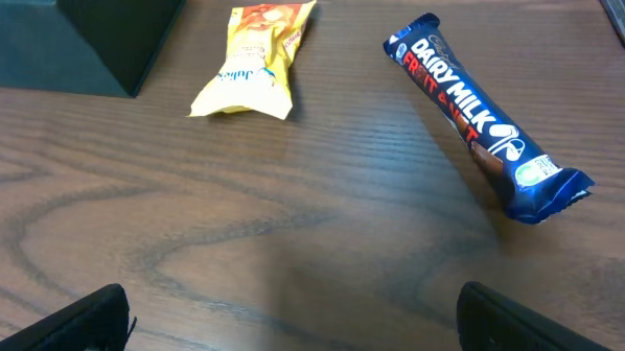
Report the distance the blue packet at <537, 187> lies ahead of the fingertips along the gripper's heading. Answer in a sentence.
The along-axis distance from the fingertips to the blue packet at <537, 187> works out to 71 mm.
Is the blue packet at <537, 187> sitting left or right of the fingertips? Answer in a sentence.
The lateral correction needed for the blue packet at <537, 187> is to the right.
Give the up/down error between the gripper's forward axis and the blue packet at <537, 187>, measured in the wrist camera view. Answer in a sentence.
The up/down offset of the blue packet at <537, 187> from the tool axis, in the end effector's frame, is 6 mm up.
